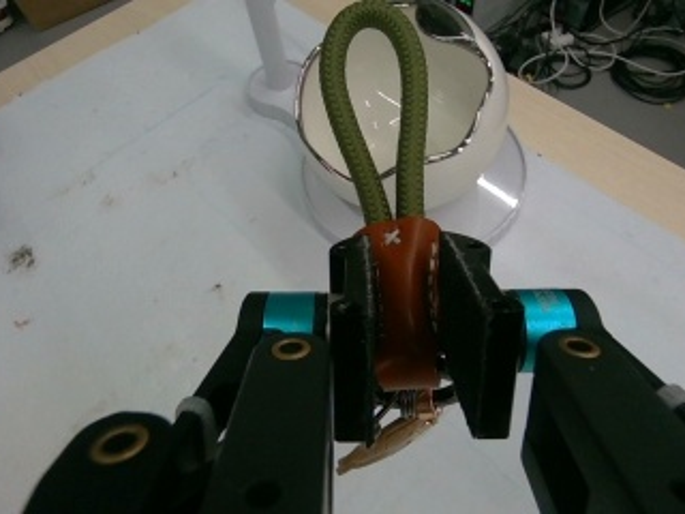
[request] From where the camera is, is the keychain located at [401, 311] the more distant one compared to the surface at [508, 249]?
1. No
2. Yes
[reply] 1
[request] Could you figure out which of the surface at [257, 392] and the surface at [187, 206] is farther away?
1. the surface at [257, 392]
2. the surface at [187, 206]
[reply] 2
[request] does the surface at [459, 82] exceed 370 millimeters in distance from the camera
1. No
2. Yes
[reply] 1
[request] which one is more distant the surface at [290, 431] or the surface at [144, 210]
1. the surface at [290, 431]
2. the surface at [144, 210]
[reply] 2
